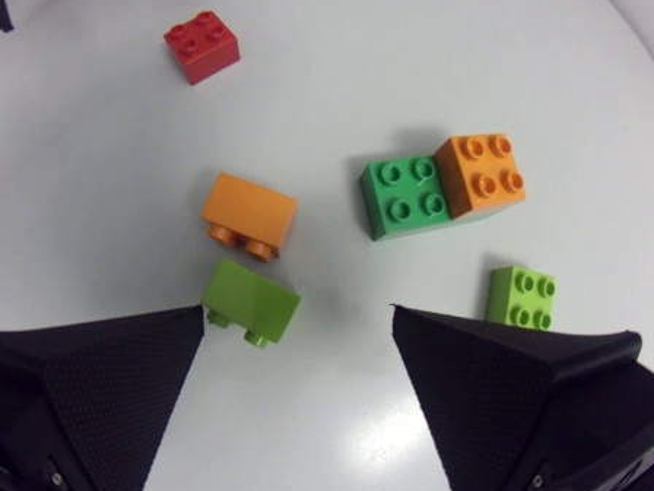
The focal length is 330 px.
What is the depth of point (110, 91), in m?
0.161
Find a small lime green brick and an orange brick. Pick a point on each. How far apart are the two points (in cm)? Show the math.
Small lime green brick: at (521, 291), depth: about 12.9 cm
Orange brick: at (248, 211), depth: about 11.9 cm
Gap across the image: about 12.6 cm
Depth gap = 12.9 - 11.9 = 1.0 cm
Straight-line distance = sqrt(gap across the image^2 + depth gap^2) = sqrt(12.6^2 + 1.0^2) = 12.6 cm
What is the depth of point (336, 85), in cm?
16.7
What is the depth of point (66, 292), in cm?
13.7
